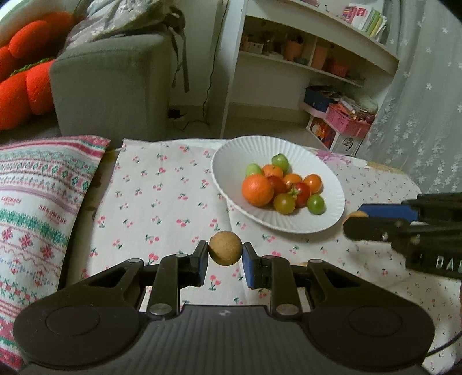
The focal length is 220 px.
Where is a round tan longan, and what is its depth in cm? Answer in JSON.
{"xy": [225, 251], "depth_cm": 14.0}
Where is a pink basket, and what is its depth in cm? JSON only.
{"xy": [346, 121], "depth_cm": 101.4}
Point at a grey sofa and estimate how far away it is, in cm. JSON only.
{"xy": [115, 83], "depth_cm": 27.6}
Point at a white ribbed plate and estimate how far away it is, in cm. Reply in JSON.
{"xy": [231, 170], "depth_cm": 31.6}
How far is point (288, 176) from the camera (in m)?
0.328
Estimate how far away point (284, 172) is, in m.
0.344
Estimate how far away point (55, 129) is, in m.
0.317
